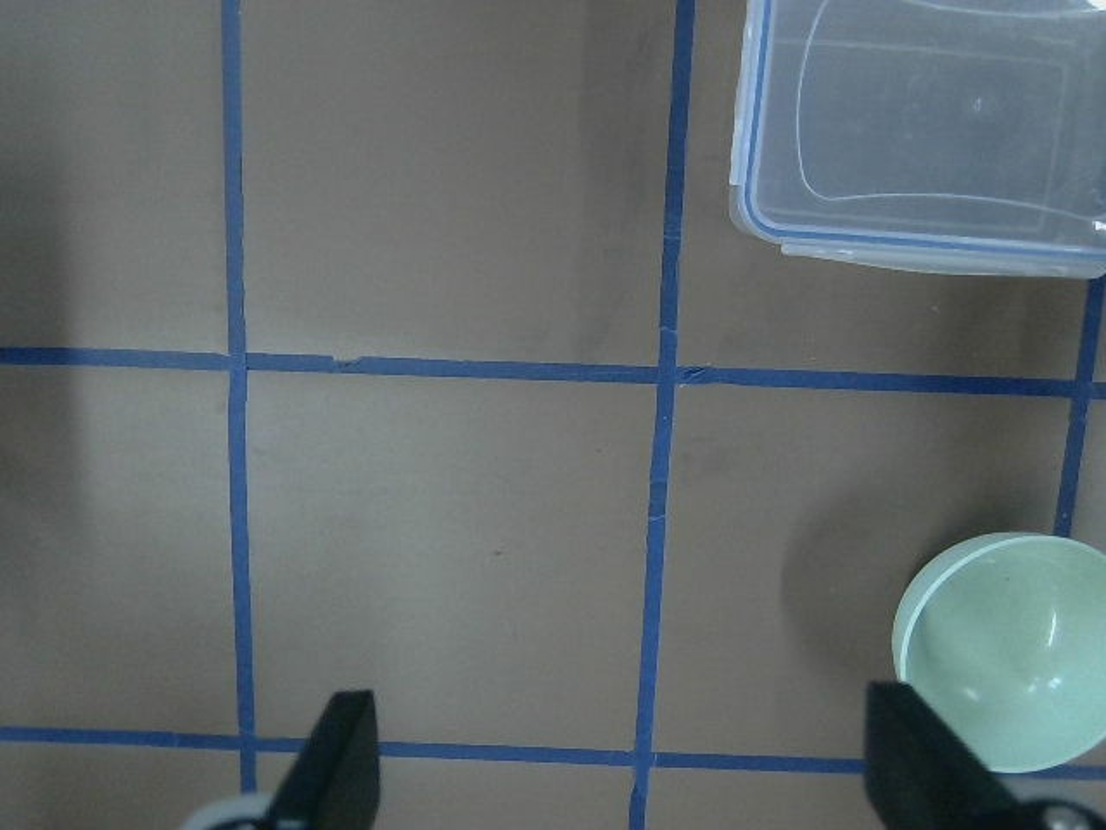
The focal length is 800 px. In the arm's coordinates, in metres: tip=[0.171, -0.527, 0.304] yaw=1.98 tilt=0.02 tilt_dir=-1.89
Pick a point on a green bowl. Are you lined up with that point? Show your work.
Green bowl: pixel (999, 621)
Spot straight below the gripper: (585, 461)
Gap right in the image ≈ 0.244 m
Gap up in the image ≈ -0.104 m
Image right, in the arm's axes = (cos(yaw), sin(yaw)) = (cos(1.98), sin(1.98)) = (-0.398, 0.917)
Image up, in the arm's axes = (-sin(yaw), cos(yaw)) = (-0.917, -0.398)
Move = gap right × image right + gap up × image up = 0.244 × (-0.398, 0.917) + (-0.104) × (-0.917, -0.398) = (-0.002, 0.265) m
New position = tip + move = (0.171, -0.527) + (-0.002, 0.265) = (0.169, -0.262) m
Distance to move = √((-0.002)² + 0.265²) = 0.265 m
Lined up (within 0.02 m)? 0.265 ≥ 0.02, so no
